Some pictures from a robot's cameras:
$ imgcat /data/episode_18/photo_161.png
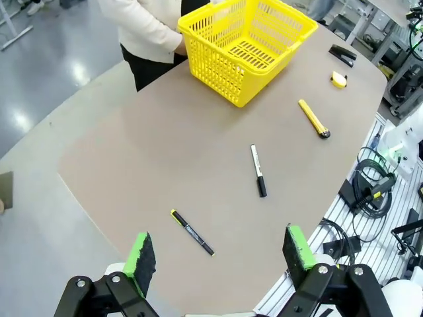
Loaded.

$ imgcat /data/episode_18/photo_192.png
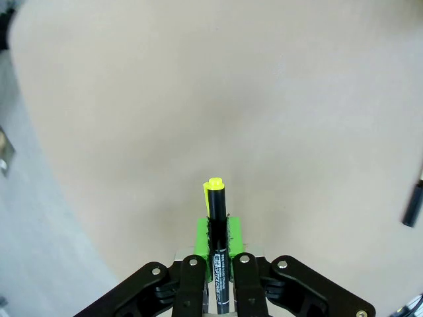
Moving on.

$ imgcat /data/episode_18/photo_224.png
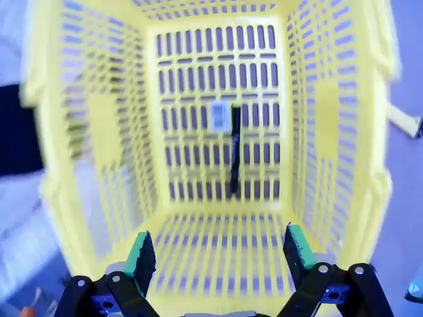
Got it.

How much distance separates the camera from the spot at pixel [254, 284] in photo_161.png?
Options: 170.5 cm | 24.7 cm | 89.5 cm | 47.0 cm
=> 47.0 cm
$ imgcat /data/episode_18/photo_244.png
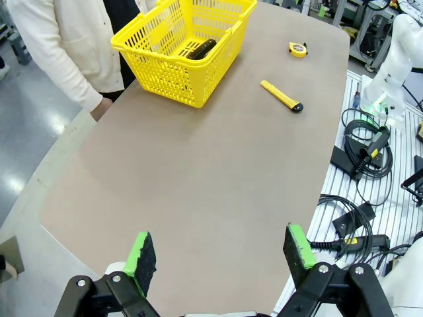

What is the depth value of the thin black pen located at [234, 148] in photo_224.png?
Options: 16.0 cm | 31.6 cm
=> 31.6 cm
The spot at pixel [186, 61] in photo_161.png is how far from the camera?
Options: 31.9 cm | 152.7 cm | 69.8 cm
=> 69.8 cm
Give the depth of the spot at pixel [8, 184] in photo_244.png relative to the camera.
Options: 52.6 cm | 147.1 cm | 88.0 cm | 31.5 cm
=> 147.1 cm
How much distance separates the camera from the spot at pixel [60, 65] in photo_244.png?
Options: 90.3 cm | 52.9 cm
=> 52.9 cm
